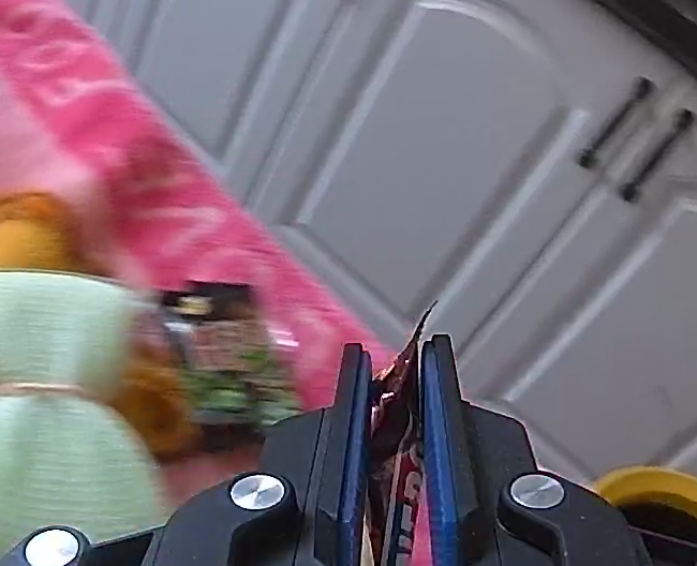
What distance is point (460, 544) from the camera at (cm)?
Approx. 7.9 cm.
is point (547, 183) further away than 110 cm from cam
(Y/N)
N.
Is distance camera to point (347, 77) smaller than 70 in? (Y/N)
Y.
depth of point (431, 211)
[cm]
Approx. 85.5 cm.
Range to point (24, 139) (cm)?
Approx. 31.5 cm.
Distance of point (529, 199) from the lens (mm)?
Approx. 773 mm.
